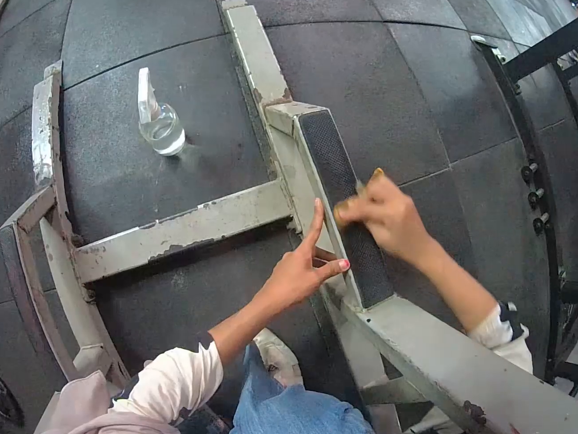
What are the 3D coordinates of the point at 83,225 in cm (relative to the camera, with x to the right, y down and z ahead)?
(-44.7, 2.7, 47.4)

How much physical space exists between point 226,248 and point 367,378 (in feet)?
1.419

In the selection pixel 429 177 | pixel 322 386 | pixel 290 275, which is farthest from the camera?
pixel 429 177

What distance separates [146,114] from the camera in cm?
34.4

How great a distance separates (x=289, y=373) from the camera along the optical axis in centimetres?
50.7

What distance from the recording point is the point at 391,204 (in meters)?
0.319

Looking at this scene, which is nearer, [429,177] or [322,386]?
[322,386]

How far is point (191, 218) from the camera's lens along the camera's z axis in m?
0.490

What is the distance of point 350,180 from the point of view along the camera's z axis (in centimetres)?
37.9

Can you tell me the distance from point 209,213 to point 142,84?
262 mm

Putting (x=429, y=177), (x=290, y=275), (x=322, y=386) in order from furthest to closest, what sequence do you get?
(x=429, y=177), (x=322, y=386), (x=290, y=275)

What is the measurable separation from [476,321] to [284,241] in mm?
385

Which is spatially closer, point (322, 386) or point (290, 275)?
point (290, 275)

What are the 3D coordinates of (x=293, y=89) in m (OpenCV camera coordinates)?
(0.010, -0.292, 0.580)

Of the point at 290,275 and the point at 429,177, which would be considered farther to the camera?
the point at 429,177

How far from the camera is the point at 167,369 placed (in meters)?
0.246

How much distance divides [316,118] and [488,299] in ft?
1.191

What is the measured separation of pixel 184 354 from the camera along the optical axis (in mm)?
263

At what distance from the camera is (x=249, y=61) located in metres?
0.522

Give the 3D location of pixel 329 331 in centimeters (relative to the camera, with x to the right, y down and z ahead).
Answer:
(8.7, 25.2, 55.9)

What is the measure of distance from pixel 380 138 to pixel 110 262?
0.660 meters

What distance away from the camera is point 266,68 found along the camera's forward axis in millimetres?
526

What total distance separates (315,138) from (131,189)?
0.400m
